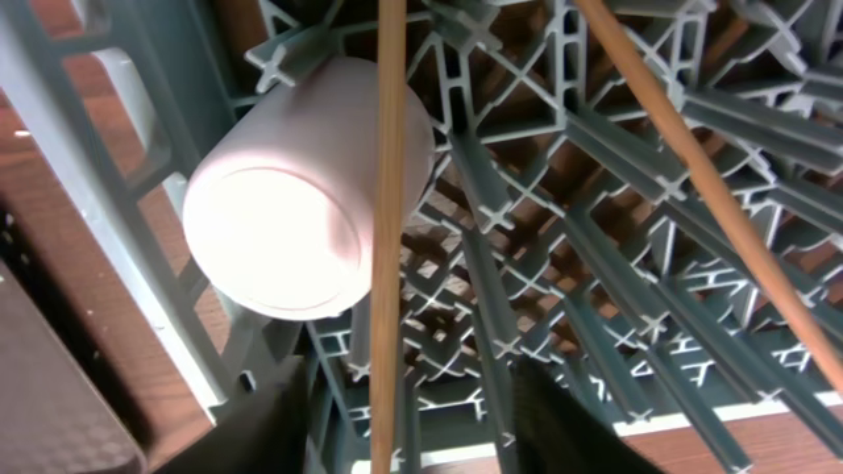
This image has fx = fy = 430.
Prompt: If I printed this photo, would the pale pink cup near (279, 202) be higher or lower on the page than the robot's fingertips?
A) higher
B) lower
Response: A

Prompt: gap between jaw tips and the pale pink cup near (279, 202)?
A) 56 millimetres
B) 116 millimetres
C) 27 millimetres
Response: A

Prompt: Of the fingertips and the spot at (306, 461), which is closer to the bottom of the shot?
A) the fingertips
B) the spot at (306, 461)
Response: B

